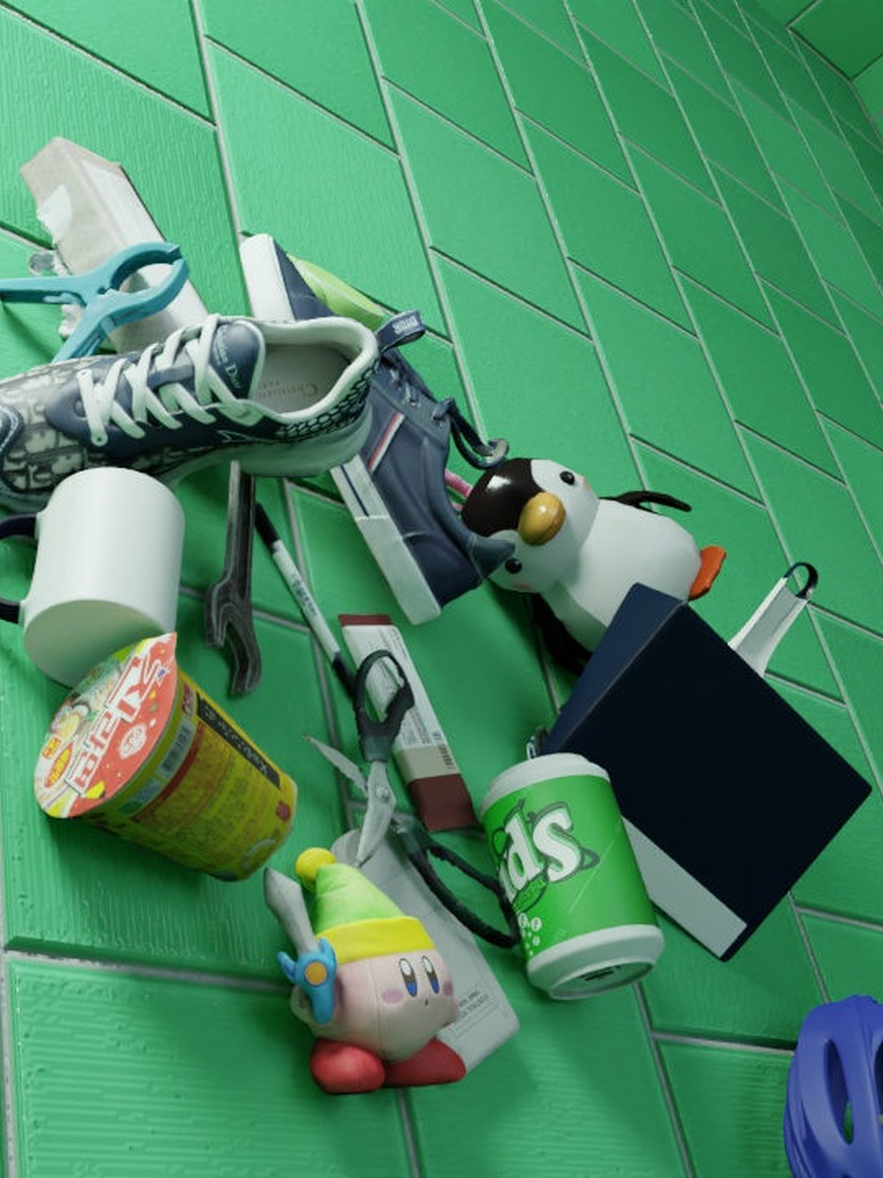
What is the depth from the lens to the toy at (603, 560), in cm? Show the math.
Opposite edges: (474, 481), (598, 644)
True size across the view ≈ 16.0 cm
Size in the image = √((598 - 474)² + (644 - 481)²) = 205 px
Focal length ≈ 1500 px
Distance = focal length × true size / size in the image = 1500 × 16.0 / 205 = 117.1 cm
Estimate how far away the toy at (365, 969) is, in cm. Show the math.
Opposite edges: (317, 847), (376, 1091)
True size across the view ≈ 13.5 cm
Size in the image = √((376 - 317)² + (1091 - 847)²) = 251 px
Distance = focal length × true size / size in the image = 1500 × 13.5 / 251 = 80.7 cm
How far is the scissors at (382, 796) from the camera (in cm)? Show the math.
Opposite edges: (342, 651), (472, 933)
True size across the view ≈ 19.2 cm
Size in the image = √((472 - 342)² + (933 - 651)²) = 311 px
Distance = focal length × true size / size in the image = 1500 × 19.2 / 311 = 92.6 cm
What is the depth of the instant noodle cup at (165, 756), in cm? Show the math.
Opposite edges: (88, 672), (250, 876)
True size across the view ≈ 13.5 cm
Size in the image = √((250 - 88)² + (876 - 672)²) = 260 px
Distance = focal length × true size / size in the image = 1500 × 13.5 / 260 = 77.9 cm
